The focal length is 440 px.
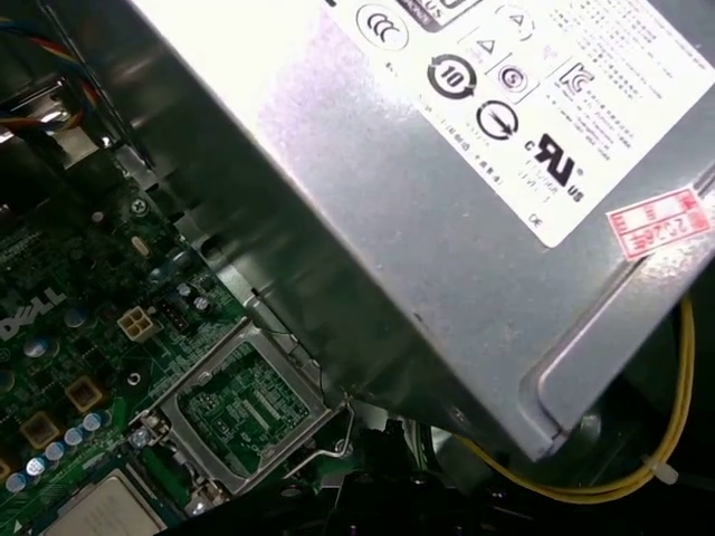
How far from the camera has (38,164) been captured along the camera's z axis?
0.153 m

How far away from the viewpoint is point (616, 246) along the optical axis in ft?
0.185

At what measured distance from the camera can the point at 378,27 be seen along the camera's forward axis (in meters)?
0.058

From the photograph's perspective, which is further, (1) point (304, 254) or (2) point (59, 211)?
(2) point (59, 211)

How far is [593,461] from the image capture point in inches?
8.15

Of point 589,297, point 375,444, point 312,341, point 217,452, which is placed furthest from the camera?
point 217,452

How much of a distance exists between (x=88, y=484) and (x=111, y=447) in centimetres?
1.3

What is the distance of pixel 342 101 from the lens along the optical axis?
0.055 metres

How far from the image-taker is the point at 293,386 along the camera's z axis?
0.599 ft

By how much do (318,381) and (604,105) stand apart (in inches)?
5.98

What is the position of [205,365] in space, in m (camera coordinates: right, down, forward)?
(-0.062, 0.037, 0.178)

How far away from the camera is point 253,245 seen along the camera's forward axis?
11.1cm

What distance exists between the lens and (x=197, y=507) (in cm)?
16.4

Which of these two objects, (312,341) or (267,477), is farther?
(267,477)

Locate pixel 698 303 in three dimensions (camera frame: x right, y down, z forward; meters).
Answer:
(0.109, 0.010, 0.140)

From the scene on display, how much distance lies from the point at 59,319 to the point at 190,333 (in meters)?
0.050

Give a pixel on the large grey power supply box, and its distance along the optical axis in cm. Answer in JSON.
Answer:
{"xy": [446, 190], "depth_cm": 5.4}
